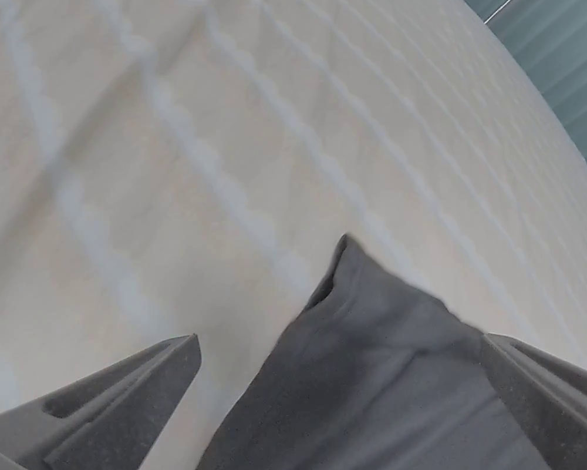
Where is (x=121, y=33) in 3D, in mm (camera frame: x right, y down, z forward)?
(-133, -143, 183)

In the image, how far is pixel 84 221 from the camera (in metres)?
0.14

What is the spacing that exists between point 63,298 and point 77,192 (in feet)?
0.18

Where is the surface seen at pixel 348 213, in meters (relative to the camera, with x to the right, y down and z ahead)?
(0.039, -0.015, 0.218)

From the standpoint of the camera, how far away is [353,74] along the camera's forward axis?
0.28m

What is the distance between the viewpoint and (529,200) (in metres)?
0.38

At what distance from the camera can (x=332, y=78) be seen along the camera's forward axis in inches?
10.33

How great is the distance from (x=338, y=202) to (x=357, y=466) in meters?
0.17

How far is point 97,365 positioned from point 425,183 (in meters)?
0.28

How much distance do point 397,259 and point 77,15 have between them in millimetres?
309

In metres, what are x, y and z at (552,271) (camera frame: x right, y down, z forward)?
(0.362, 0.064, 0.339)

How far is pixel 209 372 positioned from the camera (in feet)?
0.49

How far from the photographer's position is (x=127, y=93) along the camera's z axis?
171mm

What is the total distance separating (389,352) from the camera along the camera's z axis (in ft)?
0.60

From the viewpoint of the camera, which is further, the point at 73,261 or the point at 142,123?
the point at 142,123

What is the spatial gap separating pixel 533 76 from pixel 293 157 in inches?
54.64

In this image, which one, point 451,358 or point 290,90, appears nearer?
point 451,358

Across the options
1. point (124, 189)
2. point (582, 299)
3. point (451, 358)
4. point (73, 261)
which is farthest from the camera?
point (582, 299)

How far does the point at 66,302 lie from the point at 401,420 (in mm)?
196

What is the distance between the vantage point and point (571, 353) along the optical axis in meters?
0.30

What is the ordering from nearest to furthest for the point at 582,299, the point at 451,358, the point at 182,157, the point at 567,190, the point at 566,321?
1. the point at 182,157
2. the point at 451,358
3. the point at 566,321
4. the point at 582,299
5. the point at 567,190

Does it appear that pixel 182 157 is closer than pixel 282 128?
Yes

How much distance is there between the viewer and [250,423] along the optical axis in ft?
0.47
